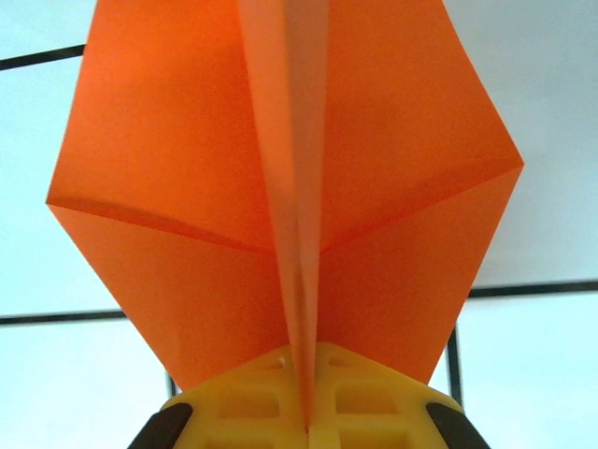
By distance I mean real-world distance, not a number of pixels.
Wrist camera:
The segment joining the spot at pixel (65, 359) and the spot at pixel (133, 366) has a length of 0.029 meters.
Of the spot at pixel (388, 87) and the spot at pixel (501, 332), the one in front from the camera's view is the spot at pixel (388, 87).
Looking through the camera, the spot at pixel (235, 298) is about 0.082 meters away.
